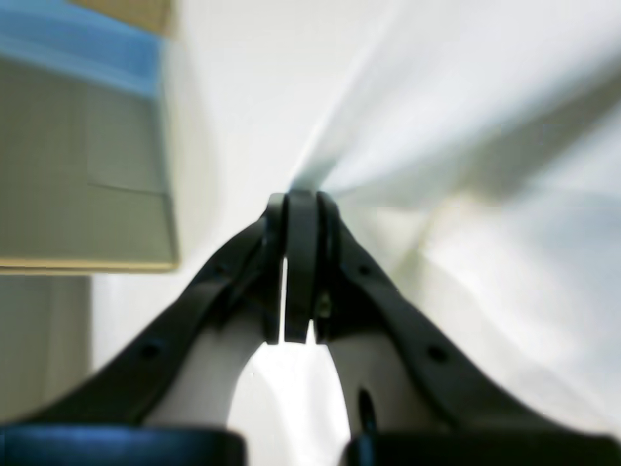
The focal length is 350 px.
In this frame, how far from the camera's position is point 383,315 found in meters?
0.073

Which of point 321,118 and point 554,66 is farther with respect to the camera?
point 321,118

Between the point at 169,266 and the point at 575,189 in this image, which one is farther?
the point at 169,266

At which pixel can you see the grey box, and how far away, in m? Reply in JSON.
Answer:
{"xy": [10, 161], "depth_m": 0.341}

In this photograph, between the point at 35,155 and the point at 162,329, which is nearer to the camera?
the point at 162,329

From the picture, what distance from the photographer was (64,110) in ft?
1.331

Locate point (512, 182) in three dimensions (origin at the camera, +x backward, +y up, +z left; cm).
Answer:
(-13.7, 1.9, -7.8)

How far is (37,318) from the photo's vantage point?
863 mm

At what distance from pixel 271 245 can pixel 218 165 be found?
0.246 meters

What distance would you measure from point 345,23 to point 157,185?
12.28 inches

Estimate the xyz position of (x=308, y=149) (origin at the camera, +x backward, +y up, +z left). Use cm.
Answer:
(-22.3, 5.2, 0.1)

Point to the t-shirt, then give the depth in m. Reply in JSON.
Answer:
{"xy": [528, 193], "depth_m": 0.134}

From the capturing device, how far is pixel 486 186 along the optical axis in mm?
144

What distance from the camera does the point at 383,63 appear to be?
179 mm

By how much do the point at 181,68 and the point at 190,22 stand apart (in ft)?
0.167

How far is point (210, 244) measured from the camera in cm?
33.3

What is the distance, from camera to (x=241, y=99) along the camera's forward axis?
0.964 ft

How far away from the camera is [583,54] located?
0.385 ft

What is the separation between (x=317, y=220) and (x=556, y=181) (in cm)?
9.0
